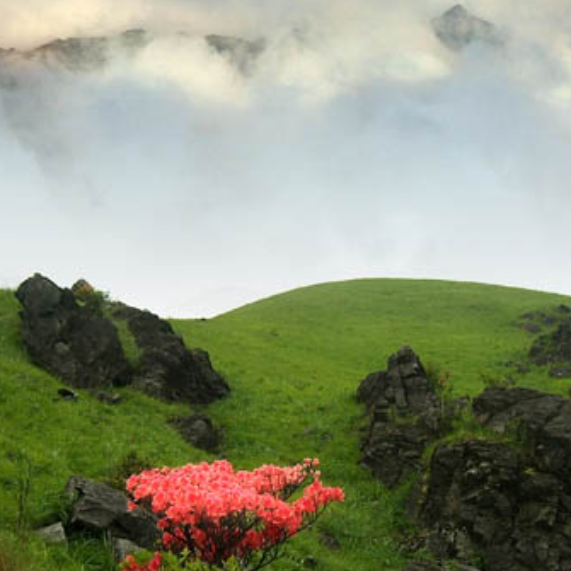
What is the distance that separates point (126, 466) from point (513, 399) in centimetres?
1327

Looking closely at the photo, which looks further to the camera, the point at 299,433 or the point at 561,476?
the point at 299,433

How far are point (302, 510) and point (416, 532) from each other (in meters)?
14.8

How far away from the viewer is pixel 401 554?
17430 mm

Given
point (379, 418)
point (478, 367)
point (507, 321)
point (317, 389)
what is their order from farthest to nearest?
point (507, 321) > point (478, 367) > point (317, 389) > point (379, 418)

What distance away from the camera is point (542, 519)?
16.1m

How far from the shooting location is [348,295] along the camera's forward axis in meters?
76.0

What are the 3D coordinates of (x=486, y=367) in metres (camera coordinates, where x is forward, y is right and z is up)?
(45.81, 15.61, -6.53)

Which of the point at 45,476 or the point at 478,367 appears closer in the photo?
the point at 45,476

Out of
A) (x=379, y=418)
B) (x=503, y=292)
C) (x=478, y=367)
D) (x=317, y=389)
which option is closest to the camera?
(x=379, y=418)

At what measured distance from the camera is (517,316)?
65.2m

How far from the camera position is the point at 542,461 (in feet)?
57.0

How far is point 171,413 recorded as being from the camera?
83.8ft

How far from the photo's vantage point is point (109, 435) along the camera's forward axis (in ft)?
66.7

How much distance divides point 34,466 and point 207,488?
39.9ft

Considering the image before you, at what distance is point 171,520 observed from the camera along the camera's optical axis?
4.93 meters

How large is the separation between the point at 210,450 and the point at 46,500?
11.1m

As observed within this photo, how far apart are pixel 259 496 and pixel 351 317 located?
6093 centimetres

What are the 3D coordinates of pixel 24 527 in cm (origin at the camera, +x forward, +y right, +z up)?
(1128, -502, -470)

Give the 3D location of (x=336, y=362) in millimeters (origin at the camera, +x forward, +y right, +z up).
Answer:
(45001, 3907, -6020)

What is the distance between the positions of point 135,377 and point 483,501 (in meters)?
16.9

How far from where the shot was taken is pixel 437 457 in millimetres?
19059
